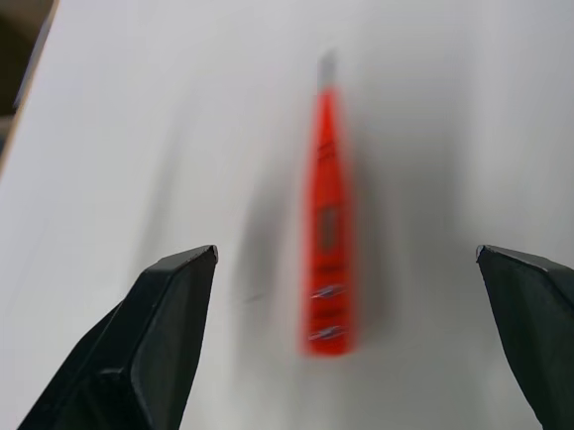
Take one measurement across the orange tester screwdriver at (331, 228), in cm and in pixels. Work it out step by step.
Physical span ≈ 9.8 cm
Edge pixels: (328, 354), (335, 86)
Apparent span = sqrt((335 - 328)^2 + (354 - 86)^2) = 268 px
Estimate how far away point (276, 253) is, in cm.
13.7
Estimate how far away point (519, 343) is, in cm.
8.3
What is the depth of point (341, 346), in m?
0.125
